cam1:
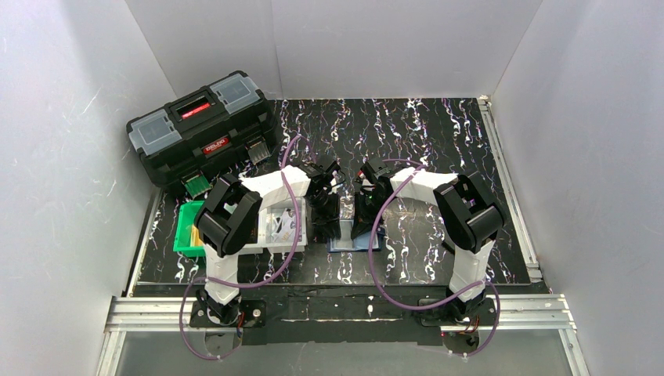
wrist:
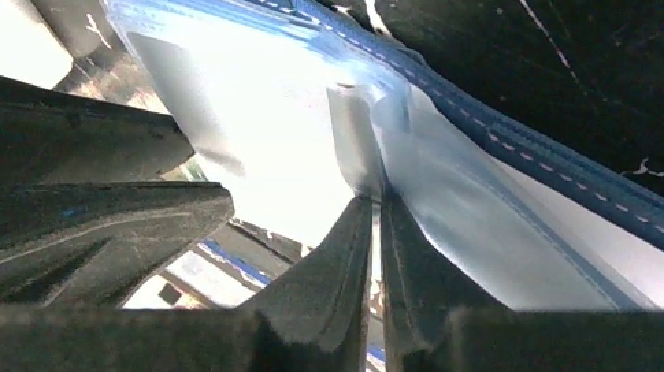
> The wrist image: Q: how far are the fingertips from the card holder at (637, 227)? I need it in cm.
~7.3 centimetres
